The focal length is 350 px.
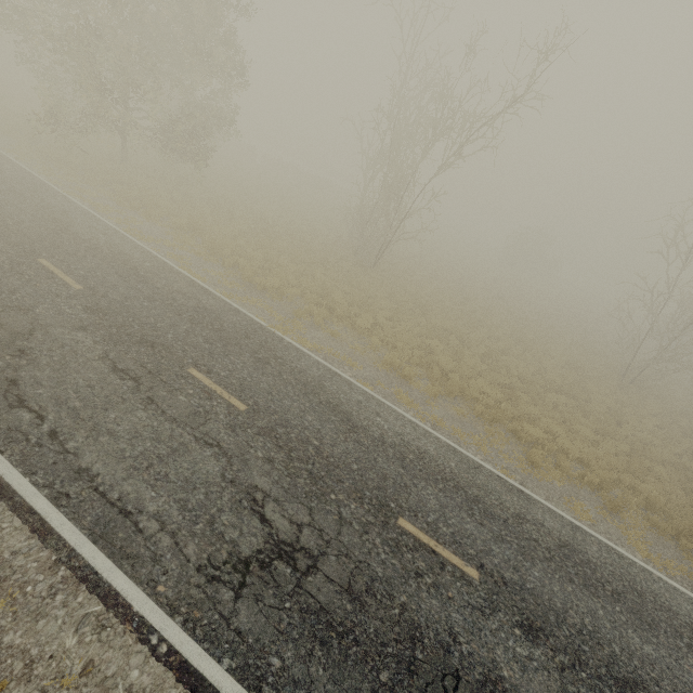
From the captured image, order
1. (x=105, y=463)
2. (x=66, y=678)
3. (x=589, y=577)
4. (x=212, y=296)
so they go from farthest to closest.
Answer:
(x=212, y=296)
(x=589, y=577)
(x=105, y=463)
(x=66, y=678)

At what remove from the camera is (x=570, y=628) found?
649cm

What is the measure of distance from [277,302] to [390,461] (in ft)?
26.0

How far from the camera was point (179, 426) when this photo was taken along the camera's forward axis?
6.96 meters

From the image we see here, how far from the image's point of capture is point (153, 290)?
1062 cm

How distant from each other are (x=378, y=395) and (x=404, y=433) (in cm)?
158

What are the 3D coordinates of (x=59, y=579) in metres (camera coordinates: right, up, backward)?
(-3.80, -3.09, -4.59)

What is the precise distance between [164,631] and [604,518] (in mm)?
11498

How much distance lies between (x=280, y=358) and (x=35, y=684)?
7.39m

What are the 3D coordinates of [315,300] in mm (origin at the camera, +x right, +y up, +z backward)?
(-1319, 1967, -14812)

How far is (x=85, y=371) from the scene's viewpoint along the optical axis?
284 inches

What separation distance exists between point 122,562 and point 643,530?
13.3m

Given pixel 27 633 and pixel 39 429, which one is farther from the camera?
pixel 39 429

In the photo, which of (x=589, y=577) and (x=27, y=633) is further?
(x=589, y=577)

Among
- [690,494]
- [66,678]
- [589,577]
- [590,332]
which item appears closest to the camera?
[66,678]

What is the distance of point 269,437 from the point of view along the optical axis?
7547 millimetres

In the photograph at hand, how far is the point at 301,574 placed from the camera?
18.2ft

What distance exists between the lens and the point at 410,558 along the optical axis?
6.46 meters

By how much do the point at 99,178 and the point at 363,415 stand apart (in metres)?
17.7

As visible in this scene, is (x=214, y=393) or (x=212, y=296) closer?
(x=214, y=393)

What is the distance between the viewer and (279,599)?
5184mm
